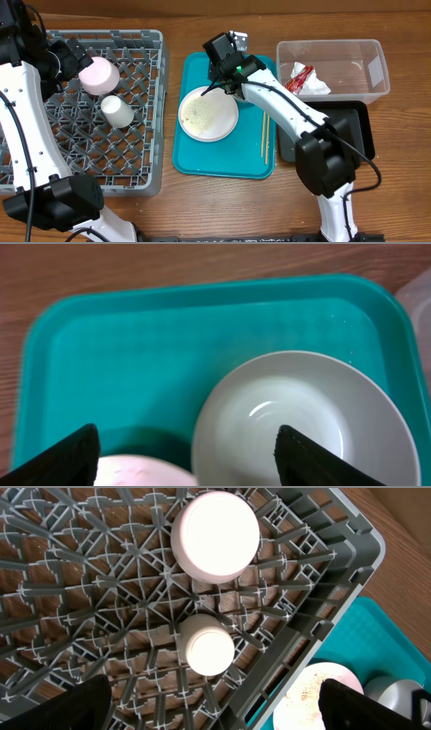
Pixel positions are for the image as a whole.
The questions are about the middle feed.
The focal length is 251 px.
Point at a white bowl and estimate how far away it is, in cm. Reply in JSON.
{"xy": [304, 417], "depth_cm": 18.5}
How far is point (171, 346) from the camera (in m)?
0.215
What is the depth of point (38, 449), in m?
0.208
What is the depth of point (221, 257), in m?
0.230
